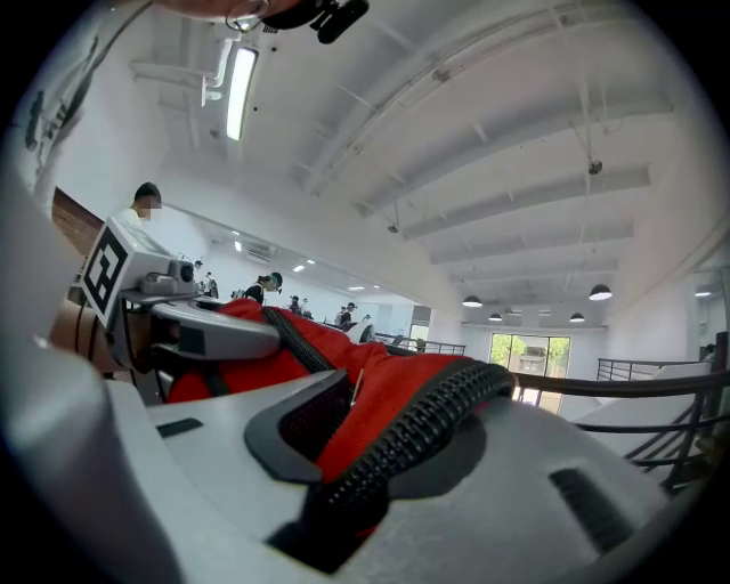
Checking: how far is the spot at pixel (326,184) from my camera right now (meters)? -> Approximately 2.984 meters.
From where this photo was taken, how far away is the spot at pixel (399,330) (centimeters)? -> The depth is 649.5 centimeters.
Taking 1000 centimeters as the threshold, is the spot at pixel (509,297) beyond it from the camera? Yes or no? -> No
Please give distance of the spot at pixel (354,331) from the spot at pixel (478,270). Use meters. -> Approximately 5.476 meters.
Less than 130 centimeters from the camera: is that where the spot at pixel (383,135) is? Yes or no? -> No
